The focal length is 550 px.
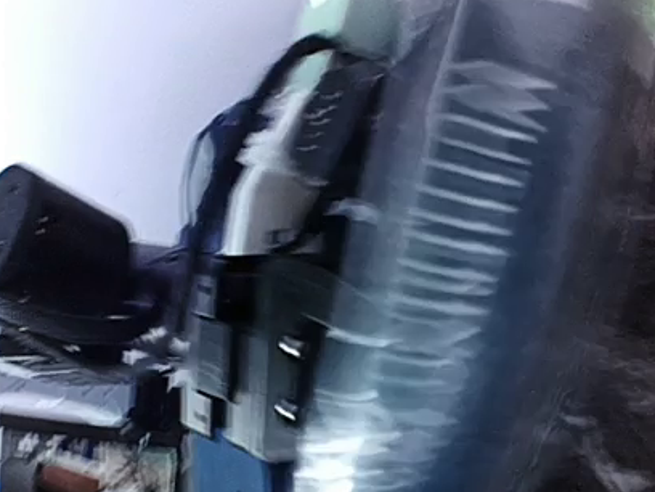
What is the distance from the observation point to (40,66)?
65.9 centimetres

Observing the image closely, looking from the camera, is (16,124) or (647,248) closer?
(647,248)

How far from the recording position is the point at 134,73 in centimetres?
70.3

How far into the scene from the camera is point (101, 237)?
0.22 m

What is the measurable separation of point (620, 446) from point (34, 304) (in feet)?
0.75

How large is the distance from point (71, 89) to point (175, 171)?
0.19m

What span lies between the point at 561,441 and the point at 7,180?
0.25m

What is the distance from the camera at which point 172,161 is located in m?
0.77

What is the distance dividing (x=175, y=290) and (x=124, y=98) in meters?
0.56

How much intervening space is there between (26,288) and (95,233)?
1.45 inches

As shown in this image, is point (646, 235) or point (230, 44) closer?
point (646, 235)

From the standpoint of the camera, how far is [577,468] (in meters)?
0.17

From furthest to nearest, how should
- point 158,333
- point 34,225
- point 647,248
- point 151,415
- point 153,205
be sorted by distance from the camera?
point 153,205 → point 151,415 → point 158,333 → point 34,225 → point 647,248

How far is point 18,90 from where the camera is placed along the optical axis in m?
0.66

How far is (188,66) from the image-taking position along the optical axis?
720 mm

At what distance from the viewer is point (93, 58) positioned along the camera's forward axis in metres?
0.68

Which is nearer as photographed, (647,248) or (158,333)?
(647,248)

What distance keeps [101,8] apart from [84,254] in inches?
23.16

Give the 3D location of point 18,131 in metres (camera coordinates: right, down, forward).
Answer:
(-0.431, -0.169, 0.681)

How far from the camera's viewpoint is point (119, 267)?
0.23 metres

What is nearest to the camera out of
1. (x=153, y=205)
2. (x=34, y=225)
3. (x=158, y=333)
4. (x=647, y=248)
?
(x=647, y=248)

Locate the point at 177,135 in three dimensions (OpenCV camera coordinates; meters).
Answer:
(-0.212, -0.158, 0.754)

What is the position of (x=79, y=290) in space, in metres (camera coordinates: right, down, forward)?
(-0.103, 0.017, 0.213)
